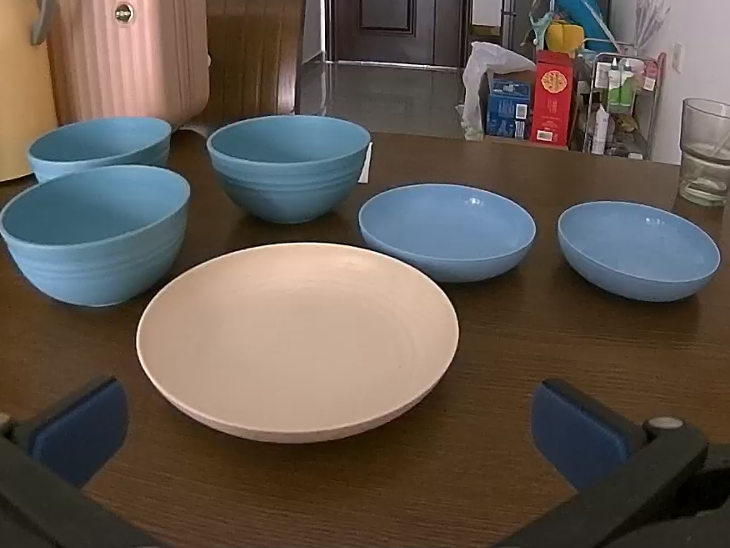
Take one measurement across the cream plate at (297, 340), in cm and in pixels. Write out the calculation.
Actual size ≈ 19.4 cm
Edge pixels: (136, 343), (458, 343)
Size in the image = 458 - 136 = 322 px
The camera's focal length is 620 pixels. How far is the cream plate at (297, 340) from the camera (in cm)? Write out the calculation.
Depth = focal length × actual size / size in the image = 620 × 19.4 / 322 = 37.4 cm
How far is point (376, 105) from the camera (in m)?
3.899
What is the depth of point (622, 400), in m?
0.344
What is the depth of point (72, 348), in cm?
39.8
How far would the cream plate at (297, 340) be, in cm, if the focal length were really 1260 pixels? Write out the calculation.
Depth = focal length × actual size / size in the image = 1260 × 19.4 / 322 = 75.9 cm
